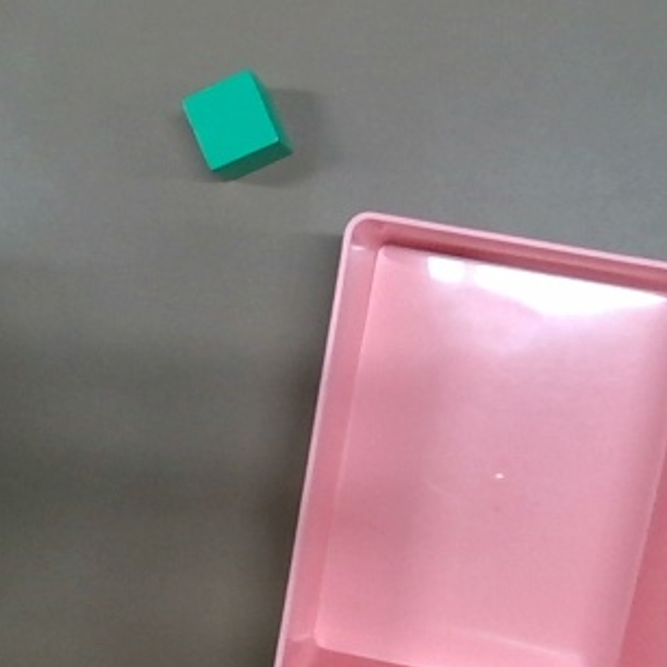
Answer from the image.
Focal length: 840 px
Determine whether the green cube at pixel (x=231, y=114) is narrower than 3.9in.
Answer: Yes.
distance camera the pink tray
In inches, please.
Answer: 22.9in.
